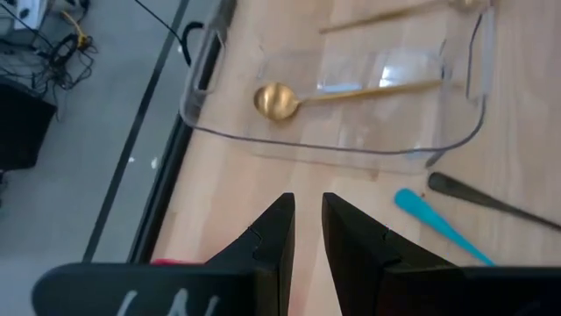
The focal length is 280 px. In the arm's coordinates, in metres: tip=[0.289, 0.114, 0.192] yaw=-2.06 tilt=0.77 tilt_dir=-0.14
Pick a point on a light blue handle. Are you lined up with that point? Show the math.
Light blue handle: at (409, 202)
Where the gripper would land if lowered straight down: (355, 247)
Gap right in the image ≈ 0.056 m
Gap up in the image ≈ 0.041 m
Image right, in the arm's axes = (cos(yaw), sin(yaw)) = (cos(-2.06), sin(-2.06)) = (-0.470, -0.883)
Image up, in the arm's axes = (-sin(yaw), cos(yaw)) = (0.883, -0.470)
Move = gap right · image right + gap up · image up = 0.056 · (-0.470, -0.883) + 0.041 · (0.883, -0.470) = (0.010, -0.069) m
Target = tip + move = (0.289, 0.114) + (0.010, -0.069) = (0.299, 0.045) m
Distance to move = √(0.010² + (-0.069)²) = 0.070 m
Lined up (within 0.02 m)? 0.070 ≥ 0.02, so no
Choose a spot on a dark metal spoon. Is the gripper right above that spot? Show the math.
Dark metal spoon: at (444, 184)
Where the gripper would land if lowered straight down: (355, 247)
Gap right in the image ≈ 0.090 m
Gap up in the image ≈ 0.056 m
Image right, in the arm's axes = (cos(yaw), sin(yaw)) = (cos(-2.06), sin(-2.06)) = (-0.470, -0.883)
Image up, in the arm's axes = (-sin(yaw), cos(yaw)) = (0.883, -0.470)
Move = gap right · image right + gap up · image up = 0.090 · (-0.470, -0.883) + 0.056 · (0.883, -0.470) = (0.007, -0.106) m
Target = tip + move = (0.289, 0.114) + (0.007, -0.106) = (0.296, 0.008) m
Distance to move = √(0.007² + (-0.106)²) = 0.106 m
Lined up (within 0.02 m)? 0.106 ≥ 0.02, so no
